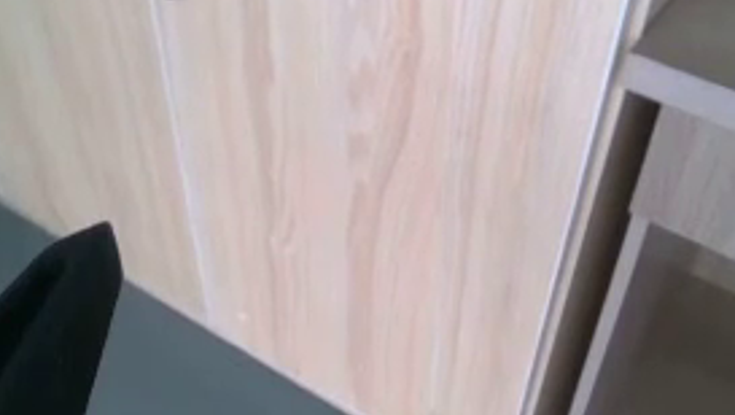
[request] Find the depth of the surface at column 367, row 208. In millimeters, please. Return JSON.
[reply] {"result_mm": 799}
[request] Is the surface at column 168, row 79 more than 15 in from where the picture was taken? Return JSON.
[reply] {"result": true}
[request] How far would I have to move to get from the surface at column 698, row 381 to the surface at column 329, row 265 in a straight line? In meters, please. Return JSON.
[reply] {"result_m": 0.471}
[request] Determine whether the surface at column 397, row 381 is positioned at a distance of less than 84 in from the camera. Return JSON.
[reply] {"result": true}
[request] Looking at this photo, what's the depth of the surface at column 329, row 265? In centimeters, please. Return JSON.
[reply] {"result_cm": 88.2}
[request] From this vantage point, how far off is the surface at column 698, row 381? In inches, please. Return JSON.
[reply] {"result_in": 40.1}
